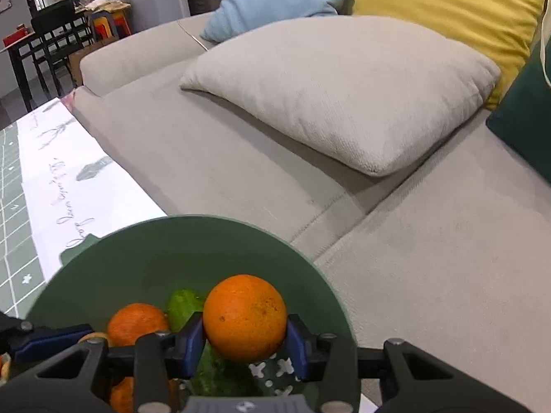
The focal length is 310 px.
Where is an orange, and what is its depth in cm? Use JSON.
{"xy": [245, 316], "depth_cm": 11.9}
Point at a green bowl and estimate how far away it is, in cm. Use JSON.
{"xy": [141, 262], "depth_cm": 20.3}
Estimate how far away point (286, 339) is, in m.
0.127
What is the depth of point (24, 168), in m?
0.467
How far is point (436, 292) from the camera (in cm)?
21.1
